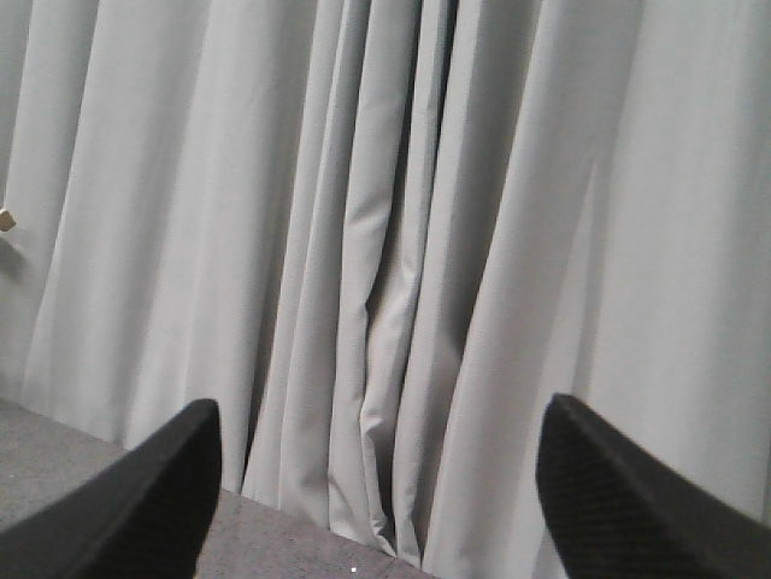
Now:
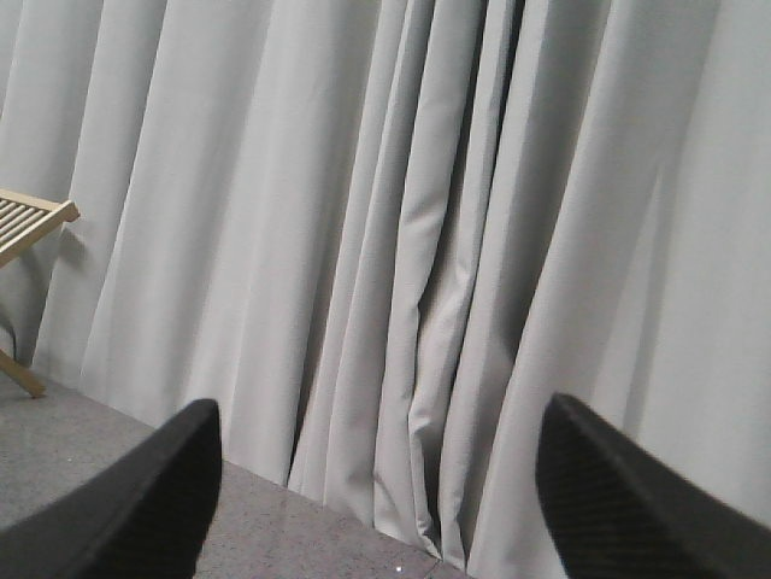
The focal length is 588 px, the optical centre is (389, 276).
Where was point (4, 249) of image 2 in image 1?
out of view
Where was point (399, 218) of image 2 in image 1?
[344, 219]
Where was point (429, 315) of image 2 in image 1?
[377, 315]
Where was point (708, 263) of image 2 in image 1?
[642, 254]
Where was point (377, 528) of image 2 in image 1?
[332, 530]
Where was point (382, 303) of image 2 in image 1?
[330, 304]
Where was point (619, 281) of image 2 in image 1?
[559, 275]
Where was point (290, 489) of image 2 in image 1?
[244, 495]
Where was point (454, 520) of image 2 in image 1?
[408, 518]
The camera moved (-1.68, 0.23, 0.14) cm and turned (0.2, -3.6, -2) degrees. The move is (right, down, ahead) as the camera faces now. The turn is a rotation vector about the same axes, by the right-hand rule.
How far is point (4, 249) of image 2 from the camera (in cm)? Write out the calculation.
Same point in image 1: out of view, so can't triangulate
Depth ≈ 75.1 cm
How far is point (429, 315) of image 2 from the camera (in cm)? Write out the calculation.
Same point in image 1: (377, 315)
Lens distortion: small
Without the rotation = (377, 315) rotated by (-0.2, 3.6, 2) degrees = (413, 317)
Disparity in x = 413 - 429 = -16 px
Pixels from centre = 413 - 389 = 24 px
Depth = (focal length × move right - pixels from centre × move ahead) / disparity = (588 × (-1.68) - 24 × 0.14) / (-16) = (-987.84 - 3.36) / (-16) = -991.2 / (-16) = 62.0 cm
